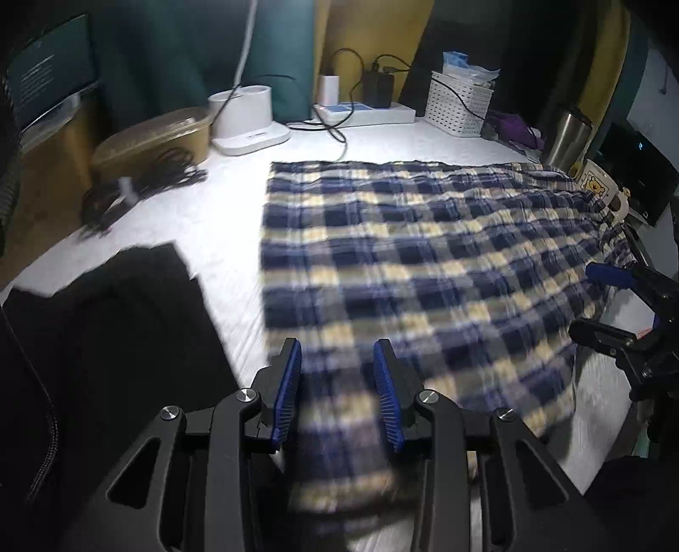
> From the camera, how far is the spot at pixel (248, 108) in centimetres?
28.1 centimeters.
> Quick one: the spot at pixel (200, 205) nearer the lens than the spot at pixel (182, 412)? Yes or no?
No.
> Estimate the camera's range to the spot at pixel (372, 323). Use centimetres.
15.0 centimeters.
